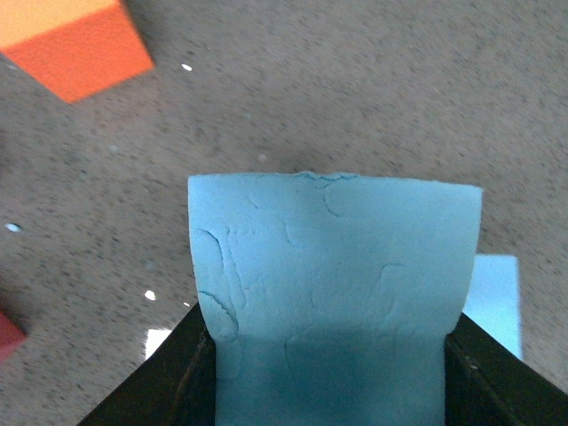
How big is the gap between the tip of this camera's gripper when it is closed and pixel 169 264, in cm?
13.2

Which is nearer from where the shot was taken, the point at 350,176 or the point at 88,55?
the point at 350,176

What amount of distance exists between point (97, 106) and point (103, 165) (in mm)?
37

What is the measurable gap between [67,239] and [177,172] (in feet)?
0.242

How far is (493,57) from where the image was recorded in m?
0.250

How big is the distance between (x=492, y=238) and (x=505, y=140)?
0.228ft

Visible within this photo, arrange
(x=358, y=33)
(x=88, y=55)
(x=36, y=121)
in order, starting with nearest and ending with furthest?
(x=88, y=55) < (x=36, y=121) < (x=358, y=33)

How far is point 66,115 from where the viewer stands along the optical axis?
0.214m

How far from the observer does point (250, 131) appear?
8.86 inches

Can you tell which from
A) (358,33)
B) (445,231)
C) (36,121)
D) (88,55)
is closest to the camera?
(445,231)

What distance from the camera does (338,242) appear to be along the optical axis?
68 millimetres

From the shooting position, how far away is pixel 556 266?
0.767ft

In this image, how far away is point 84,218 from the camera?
0.678 feet

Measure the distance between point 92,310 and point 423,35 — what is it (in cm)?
28.0

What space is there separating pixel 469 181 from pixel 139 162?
0.213 meters

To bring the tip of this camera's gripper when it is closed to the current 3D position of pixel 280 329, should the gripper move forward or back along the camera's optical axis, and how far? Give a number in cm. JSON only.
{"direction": "back", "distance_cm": 3.2}

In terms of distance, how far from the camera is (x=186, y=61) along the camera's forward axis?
8.90 inches

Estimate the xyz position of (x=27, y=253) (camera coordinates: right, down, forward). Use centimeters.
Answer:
(-14.7, 2.0, 20.1)

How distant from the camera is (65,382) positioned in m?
0.196

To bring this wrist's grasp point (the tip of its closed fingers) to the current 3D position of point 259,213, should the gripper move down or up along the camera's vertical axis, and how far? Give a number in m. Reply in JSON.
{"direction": "up", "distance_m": 0.019}

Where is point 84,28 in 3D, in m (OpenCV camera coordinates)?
(-0.094, -0.089, 0.165)

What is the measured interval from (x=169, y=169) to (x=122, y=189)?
0.097 ft

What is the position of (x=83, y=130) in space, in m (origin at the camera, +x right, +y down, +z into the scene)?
(-0.121, -0.054, 0.214)

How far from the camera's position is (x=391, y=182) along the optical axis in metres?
0.068

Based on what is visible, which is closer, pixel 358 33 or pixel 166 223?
pixel 166 223

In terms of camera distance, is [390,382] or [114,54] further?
[114,54]

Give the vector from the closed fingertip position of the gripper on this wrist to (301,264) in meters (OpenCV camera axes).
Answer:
(-0.007, -0.009, -0.034)
